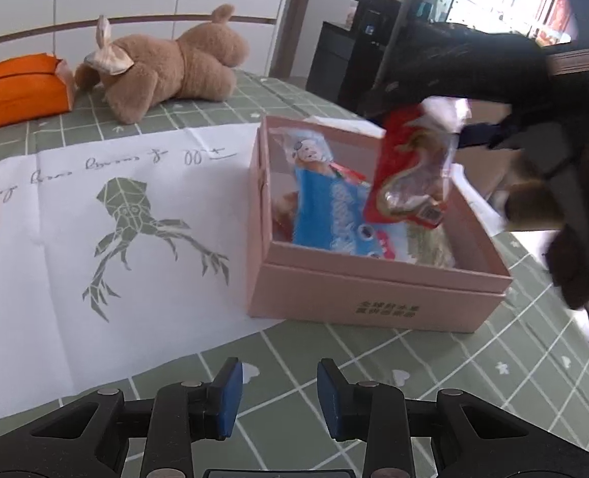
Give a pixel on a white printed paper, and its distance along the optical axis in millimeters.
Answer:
[73, 246], 265 millimeters

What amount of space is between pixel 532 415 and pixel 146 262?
0.34m

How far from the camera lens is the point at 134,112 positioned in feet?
1.41

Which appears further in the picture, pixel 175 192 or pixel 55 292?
pixel 175 192

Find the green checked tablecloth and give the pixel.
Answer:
(454, 382)

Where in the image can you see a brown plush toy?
(170, 66)

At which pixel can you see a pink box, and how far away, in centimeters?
[377,291], 25.1 centimeters

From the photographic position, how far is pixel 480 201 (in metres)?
0.51

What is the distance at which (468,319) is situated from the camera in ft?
0.94

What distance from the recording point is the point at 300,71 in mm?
3104

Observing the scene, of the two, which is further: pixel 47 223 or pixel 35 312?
pixel 47 223

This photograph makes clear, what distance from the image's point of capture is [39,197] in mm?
297

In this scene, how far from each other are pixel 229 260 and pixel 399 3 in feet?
7.63

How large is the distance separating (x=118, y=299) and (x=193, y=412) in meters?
0.18

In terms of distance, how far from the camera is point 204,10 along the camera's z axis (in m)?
1.15

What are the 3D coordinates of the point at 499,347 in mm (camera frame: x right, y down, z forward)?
(186, 92, 296)

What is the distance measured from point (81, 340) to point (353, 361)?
18.3cm

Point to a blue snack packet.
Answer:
(328, 215)

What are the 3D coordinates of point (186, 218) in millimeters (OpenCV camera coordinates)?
(-92, -18, 318)

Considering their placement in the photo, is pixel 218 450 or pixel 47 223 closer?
pixel 218 450

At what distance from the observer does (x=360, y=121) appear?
1.954 ft

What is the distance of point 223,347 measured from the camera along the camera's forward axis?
23.5cm

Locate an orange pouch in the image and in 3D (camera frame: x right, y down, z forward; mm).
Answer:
(17, 91), at (-341, -197, 358)
